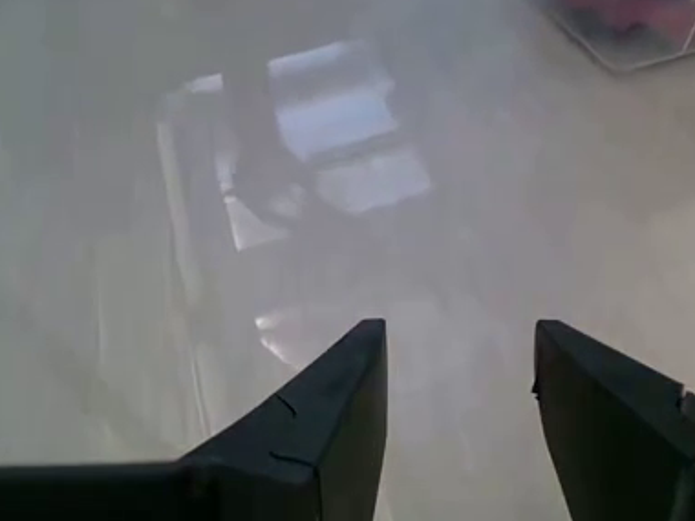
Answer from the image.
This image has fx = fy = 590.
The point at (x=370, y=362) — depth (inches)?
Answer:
3.4 in
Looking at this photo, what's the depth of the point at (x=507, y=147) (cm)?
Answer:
23.3 cm
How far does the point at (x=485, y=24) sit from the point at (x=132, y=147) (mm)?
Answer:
175 mm
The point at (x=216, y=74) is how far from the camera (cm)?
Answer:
28.5 cm
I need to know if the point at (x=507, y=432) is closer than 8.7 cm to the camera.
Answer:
no
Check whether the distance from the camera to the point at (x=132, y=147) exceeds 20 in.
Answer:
no
